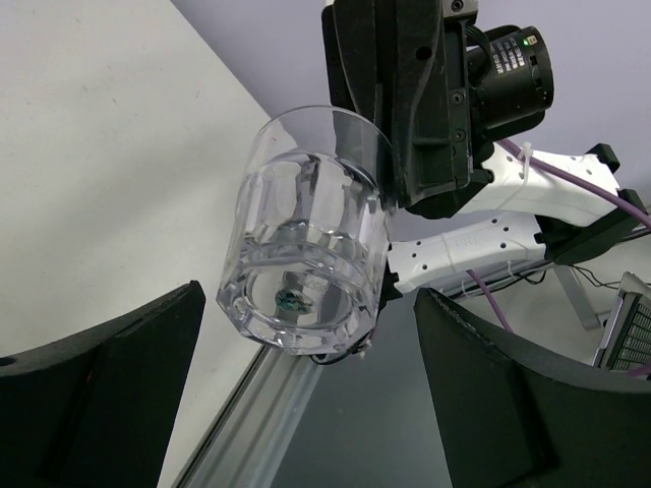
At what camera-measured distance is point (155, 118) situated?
1.890 feet

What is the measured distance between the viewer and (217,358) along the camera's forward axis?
489 mm

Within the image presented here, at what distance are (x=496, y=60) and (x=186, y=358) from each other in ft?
0.856

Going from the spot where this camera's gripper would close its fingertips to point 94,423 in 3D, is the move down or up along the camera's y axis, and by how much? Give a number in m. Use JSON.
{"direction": "down", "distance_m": 0.019}

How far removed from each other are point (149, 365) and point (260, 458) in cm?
43.1

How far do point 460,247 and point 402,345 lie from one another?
311 mm

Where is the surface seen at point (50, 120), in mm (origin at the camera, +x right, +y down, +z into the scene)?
(-324, -150, 466)

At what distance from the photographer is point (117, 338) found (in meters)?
0.092

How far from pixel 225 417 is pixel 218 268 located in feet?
0.625

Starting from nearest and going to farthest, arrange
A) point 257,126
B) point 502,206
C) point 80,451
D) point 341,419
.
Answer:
point 80,451, point 502,206, point 341,419, point 257,126

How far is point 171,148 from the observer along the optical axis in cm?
57.5

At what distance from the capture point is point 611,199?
388 millimetres

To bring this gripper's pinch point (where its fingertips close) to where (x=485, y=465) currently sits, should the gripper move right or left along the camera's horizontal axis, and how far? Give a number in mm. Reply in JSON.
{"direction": "right", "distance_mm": 41}

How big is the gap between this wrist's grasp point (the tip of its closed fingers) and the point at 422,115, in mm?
108

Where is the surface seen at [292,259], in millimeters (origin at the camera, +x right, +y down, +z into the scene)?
(-8, 4, 107)

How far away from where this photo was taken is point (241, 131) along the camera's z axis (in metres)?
0.700

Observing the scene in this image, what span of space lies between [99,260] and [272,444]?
0.984ft

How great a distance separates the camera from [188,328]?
5.36 inches

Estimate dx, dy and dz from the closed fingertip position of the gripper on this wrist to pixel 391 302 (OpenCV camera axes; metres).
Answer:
(0.140, 0.094, 0.649)

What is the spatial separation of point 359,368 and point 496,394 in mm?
601

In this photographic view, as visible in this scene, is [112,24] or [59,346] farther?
[112,24]

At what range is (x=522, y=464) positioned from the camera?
71 millimetres

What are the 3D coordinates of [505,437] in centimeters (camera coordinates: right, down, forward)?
(3.5, 3.7, 7.7)

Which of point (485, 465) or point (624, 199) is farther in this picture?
point (624, 199)

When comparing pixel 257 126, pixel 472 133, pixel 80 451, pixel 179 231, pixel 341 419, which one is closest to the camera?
pixel 80 451

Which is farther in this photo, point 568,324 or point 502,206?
point 568,324

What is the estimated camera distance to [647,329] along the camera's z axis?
23.94 inches
